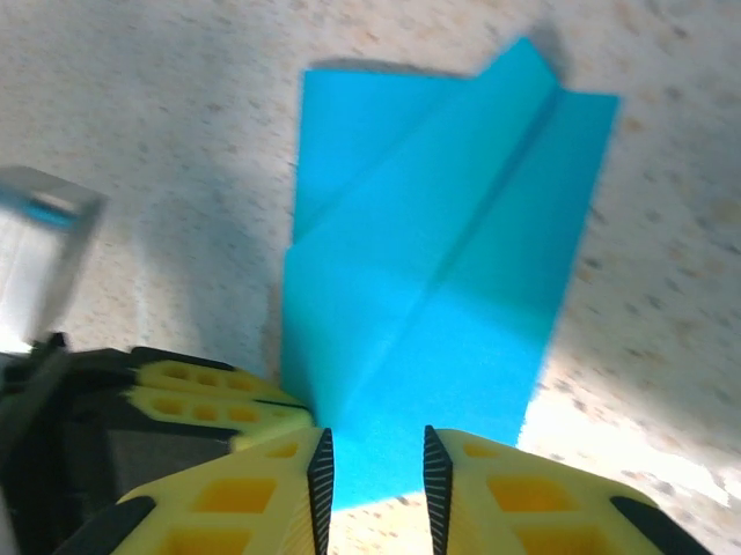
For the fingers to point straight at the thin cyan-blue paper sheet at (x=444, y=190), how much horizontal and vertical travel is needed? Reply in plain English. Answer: You point straight at the thin cyan-blue paper sheet after moving 0.018 meters right and 0.041 meters up.
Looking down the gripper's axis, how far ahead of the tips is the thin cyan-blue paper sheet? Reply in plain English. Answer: In the gripper's forward direction, the gap from the tips to the thin cyan-blue paper sheet measures 0.052 meters.
